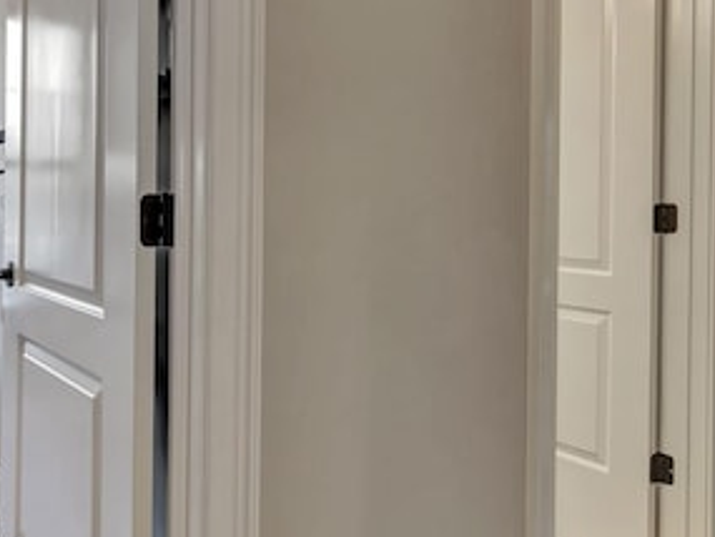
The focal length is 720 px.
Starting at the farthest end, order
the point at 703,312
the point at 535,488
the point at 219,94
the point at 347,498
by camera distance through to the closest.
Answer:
the point at 703,312, the point at 535,488, the point at 347,498, the point at 219,94

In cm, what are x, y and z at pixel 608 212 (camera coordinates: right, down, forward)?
(80, -19, 236)

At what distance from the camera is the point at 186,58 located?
1.14 meters

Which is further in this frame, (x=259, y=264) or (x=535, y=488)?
(x=535, y=488)

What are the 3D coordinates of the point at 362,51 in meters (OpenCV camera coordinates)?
(0.01, -0.41, 1.31)

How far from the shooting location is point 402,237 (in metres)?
1.40

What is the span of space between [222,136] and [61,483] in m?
0.89

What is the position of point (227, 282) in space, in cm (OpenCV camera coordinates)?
(-21, 2, 115)

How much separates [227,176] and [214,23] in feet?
0.81

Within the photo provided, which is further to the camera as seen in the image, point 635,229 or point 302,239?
point 635,229

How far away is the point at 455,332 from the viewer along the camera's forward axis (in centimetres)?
151

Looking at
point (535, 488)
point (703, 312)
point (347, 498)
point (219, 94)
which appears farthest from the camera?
point (703, 312)

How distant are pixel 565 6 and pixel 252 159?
168 cm

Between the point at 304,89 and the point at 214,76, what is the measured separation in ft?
0.59

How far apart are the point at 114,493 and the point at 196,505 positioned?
21cm

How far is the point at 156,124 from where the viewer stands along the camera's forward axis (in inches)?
47.0

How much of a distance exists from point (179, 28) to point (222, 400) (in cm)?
61

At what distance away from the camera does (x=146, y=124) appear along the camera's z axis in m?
1.18

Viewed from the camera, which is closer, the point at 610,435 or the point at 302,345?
the point at 302,345

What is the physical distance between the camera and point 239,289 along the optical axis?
1.16 meters

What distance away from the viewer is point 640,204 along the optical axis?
7.37 ft

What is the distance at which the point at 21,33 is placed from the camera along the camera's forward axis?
1723mm

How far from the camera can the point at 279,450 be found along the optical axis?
1.26 m
